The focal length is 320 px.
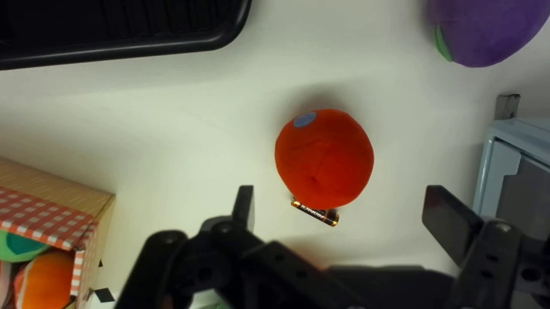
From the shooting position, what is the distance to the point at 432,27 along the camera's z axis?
259 millimetres

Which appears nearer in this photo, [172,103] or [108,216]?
[172,103]

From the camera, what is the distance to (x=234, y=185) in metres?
0.319

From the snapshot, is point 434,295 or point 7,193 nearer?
point 434,295

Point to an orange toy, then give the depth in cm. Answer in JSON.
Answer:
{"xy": [47, 280], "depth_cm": 27.0}

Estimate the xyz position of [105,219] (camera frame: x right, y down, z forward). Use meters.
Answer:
(-0.160, 0.060, 0.296)

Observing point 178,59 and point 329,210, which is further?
point 329,210

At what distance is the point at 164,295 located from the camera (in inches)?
3.29

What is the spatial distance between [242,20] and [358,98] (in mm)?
120

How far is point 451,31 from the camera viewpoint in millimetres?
212

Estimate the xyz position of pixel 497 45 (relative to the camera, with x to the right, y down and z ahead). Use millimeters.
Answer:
(140, -69, 200)

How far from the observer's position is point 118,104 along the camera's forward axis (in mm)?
291

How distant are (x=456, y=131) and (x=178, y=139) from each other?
261mm

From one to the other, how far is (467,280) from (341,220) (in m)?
0.254

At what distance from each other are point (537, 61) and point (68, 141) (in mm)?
430

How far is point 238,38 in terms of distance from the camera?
266mm

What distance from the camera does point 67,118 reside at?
0.297 m

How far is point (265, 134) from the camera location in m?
0.298
